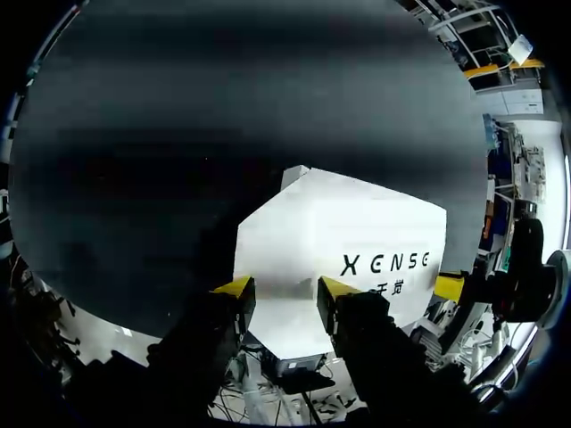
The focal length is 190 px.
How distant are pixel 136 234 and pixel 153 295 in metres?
0.057

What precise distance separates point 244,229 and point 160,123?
0.109 metres

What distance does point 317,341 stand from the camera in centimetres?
11.8

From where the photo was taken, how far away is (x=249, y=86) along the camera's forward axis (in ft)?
0.420

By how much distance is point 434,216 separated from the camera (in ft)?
0.500

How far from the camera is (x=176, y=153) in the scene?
0.392ft

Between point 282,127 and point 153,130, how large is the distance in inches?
4.16

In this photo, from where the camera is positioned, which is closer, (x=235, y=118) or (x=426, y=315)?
(x=235, y=118)

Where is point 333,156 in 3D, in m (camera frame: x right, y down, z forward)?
(0.040, -0.046, 0.157)

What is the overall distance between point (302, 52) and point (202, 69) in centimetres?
9.6

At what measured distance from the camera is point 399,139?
0.179 metres

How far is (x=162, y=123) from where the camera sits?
0.112m

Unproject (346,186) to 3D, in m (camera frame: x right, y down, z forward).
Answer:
(0.038, -0.014, 0.115)

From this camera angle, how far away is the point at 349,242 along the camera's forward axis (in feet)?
0.387

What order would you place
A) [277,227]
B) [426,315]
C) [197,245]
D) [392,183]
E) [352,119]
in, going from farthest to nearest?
1. [426,315]
2. [392,183]
3. [352,119]
4. [197,245]
5. [277,227]

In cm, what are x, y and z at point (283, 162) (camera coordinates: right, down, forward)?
(-0.3, -3.7, 14.5)

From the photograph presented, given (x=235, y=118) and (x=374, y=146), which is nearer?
(x=235, y=118)

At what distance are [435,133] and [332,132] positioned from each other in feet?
0.663

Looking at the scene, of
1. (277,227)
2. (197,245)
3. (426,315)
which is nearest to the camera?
(277,227)

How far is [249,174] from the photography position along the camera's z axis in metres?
0.138

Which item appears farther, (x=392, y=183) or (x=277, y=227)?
(x=392, y=183)

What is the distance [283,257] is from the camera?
11.1 cm

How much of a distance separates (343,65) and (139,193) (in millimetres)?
226
